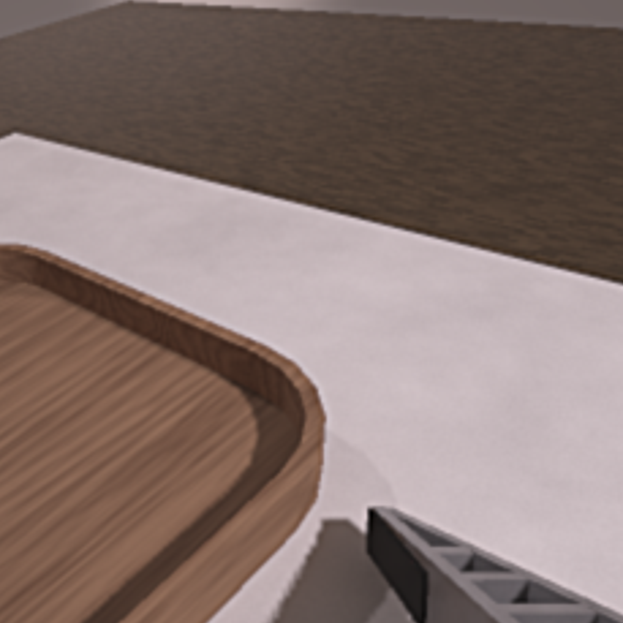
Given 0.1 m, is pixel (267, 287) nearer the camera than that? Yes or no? no
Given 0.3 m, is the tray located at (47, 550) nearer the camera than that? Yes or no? yes
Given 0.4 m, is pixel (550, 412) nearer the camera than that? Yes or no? yes
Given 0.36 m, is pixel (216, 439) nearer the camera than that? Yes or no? yes
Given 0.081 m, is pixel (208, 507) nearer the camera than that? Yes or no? no
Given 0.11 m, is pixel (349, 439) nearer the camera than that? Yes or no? no
